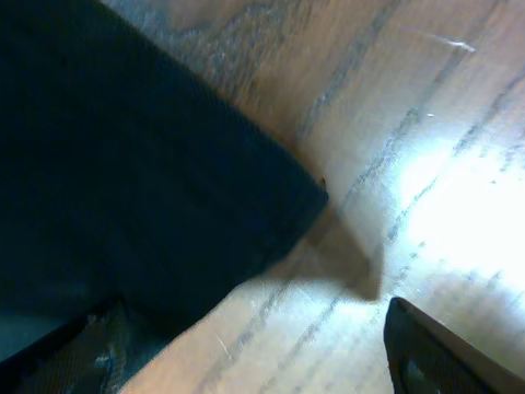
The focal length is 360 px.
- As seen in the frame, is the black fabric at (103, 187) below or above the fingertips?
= Above.
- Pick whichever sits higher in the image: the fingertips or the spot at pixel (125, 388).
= The fingertips.
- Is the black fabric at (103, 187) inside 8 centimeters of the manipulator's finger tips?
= Yes.
